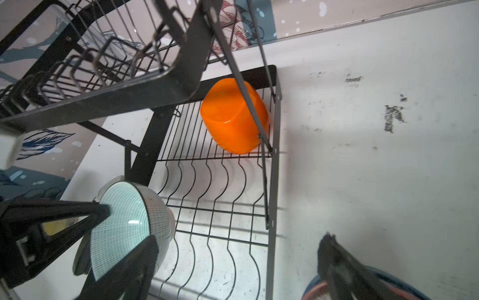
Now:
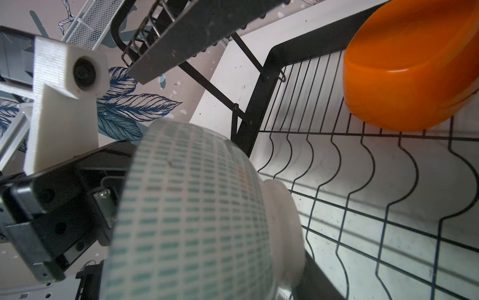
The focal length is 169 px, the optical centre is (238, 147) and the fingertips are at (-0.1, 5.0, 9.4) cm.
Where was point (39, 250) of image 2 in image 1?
out of view
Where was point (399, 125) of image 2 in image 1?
[236, 151]
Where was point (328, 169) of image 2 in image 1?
[204, 185]
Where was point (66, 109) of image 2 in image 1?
out of view
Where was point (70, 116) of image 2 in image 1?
out of view
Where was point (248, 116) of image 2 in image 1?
[143, 149]
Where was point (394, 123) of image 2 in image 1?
[234, 150]
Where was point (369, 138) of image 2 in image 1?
[226, 159]
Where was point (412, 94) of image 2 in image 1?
[232, 135]
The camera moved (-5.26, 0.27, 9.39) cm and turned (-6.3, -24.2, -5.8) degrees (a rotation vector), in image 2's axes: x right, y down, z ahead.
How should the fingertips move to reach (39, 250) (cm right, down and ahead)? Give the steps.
Same point in image 1: out of view, so can't triangulate
Depth: about 9.9 cm
Right of the camera: about -11.8 cm
Down from the camera: about 5.7 cm
From the fingertips = (right, down, depth) - fingertips = (-11.8, 5.7, 9.9) - (-0.1, 5.0, 9.4) = (-11.7, 0.7, 0.5) cm
Between the fingers? no
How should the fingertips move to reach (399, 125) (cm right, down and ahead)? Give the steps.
Same point in image 1: (236, 151)
Lens distortion: small
Corrected for the turn = (236, 151) rotated by (6.3, 24.2, 5.8) degrees = (312, 135)
Shift in x = 312 - 399 = -87 px
Pixels from centre = 312 - 238 = 74 px
Depth = (focal length * move right - pixels from centre * move ahead) / shift = (169 * (-5.26) - 74 * 9.39) / (-87) = (-888.94 - 694.86) / (-87) = -1583.8 / (-87) = 18.2 cm
Right of the camera: about 17.4 cm
Down from the camera: about -2.2 cm
From the fingertips = (right, down, depth) - fingertips = (17.4, -2.2, 18.2) - (-0.1, 5.0, 9.4) = (17.5, -7.2, 8.8) cm
Between the fingers? no
